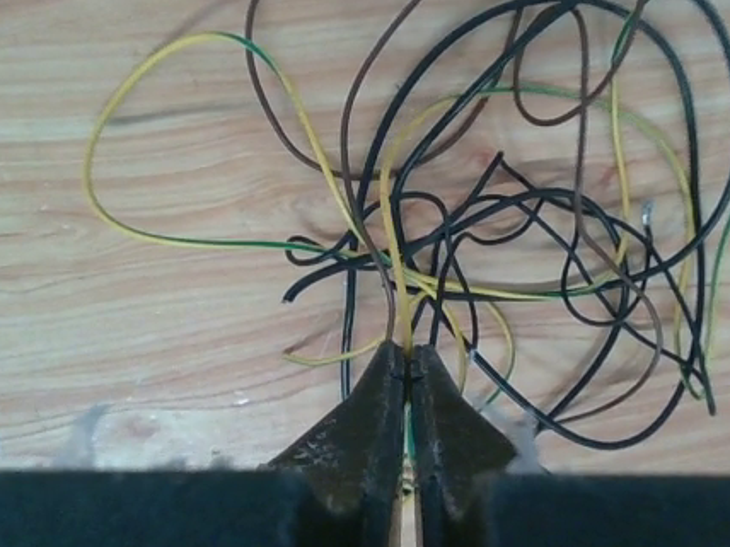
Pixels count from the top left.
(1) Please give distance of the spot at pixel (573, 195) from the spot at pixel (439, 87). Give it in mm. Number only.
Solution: 54
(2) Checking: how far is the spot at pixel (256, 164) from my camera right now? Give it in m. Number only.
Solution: 0.199
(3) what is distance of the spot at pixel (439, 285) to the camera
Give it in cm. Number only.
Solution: 20.9
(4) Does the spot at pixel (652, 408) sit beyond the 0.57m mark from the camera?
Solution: No.
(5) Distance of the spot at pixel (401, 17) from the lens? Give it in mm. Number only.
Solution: 188
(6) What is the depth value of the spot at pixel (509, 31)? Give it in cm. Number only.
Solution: 19.0
